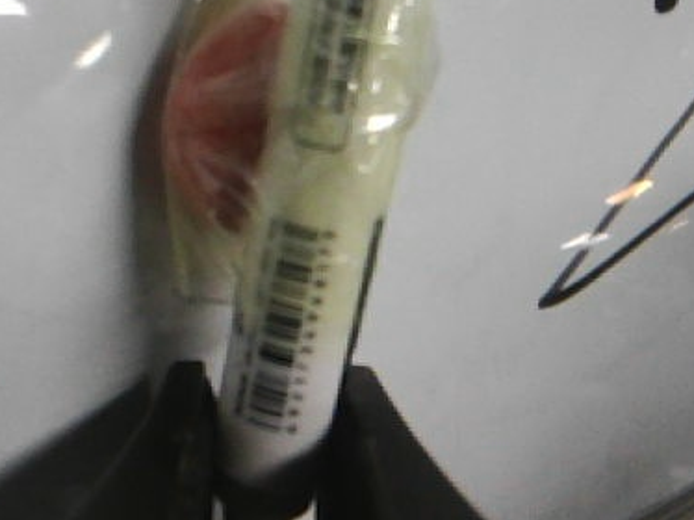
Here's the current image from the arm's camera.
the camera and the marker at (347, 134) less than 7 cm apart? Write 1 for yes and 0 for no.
0
